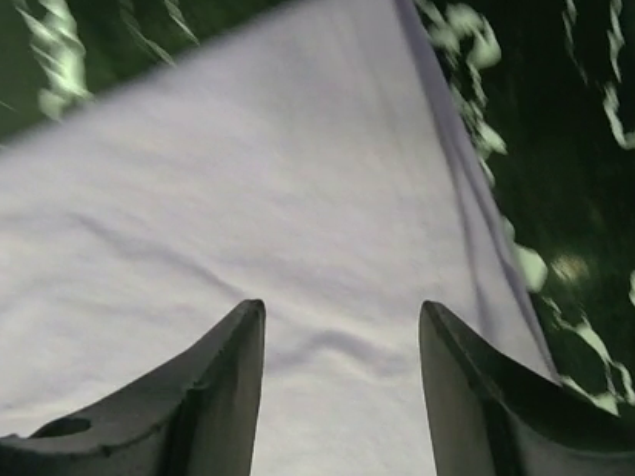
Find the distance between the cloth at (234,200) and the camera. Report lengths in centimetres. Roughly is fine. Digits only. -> 22
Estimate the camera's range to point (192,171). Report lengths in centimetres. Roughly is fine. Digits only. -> 22
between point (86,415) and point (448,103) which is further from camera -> point (448,103)
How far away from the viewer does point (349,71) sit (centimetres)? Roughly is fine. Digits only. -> 19
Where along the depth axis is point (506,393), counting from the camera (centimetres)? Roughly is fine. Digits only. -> 9
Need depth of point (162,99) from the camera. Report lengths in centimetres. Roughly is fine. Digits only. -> 21
